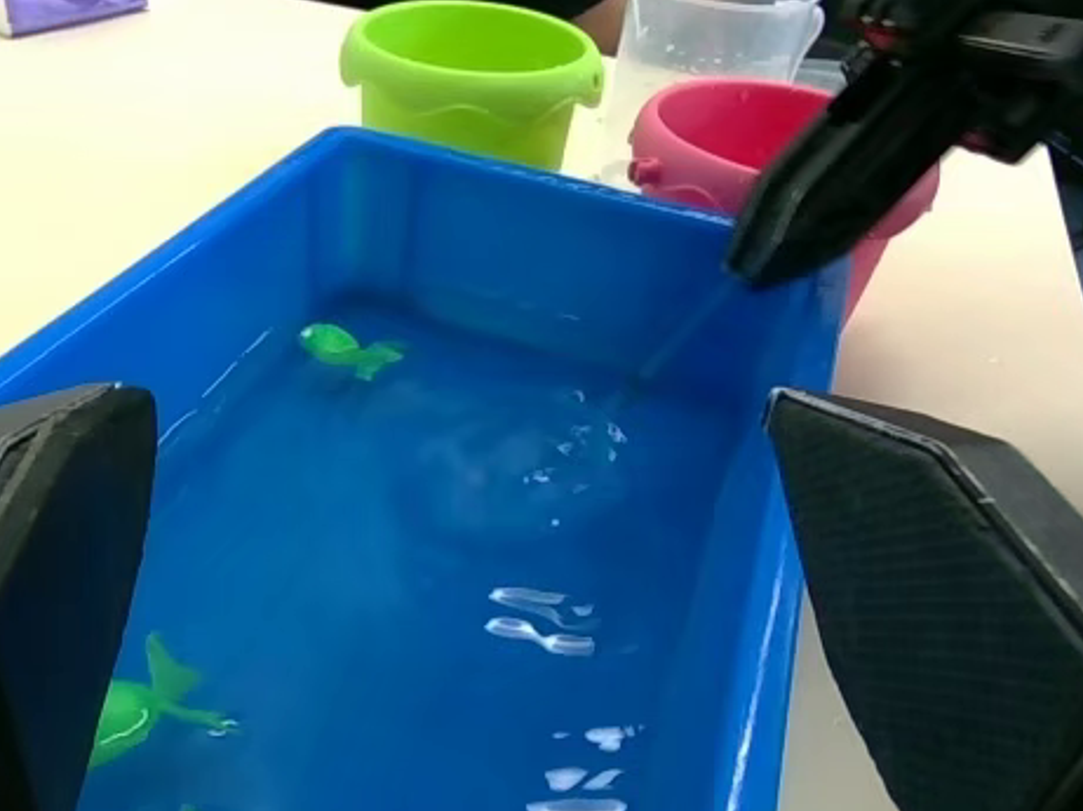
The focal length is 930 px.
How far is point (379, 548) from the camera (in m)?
0.276
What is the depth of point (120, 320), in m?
0.248
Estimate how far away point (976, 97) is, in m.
0.240
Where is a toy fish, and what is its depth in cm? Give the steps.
Pixel: (332, 346)
Edges: (298, 336), (386, 364)
Apparent span = √((386 - 298)² + (364 - 336)²) = 92 px
True span ≈ 3.5 cm
Depth = focal length × true span / apparent span = 930 × 3.5 / 92 = 35.4 cm
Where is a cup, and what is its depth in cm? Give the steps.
Pixel: (489, 78)
Edges: (343, 43), (596, 105)
Apparent span = √((596 - 343)² + (105 - 43)²) = 260 px
True span ≈ 11.0 cm
Depth = focal length × true span / apparent span = 930 × 11.0 / 260 = 39.3 cm
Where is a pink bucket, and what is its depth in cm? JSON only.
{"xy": [708, 114], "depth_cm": 38.0}
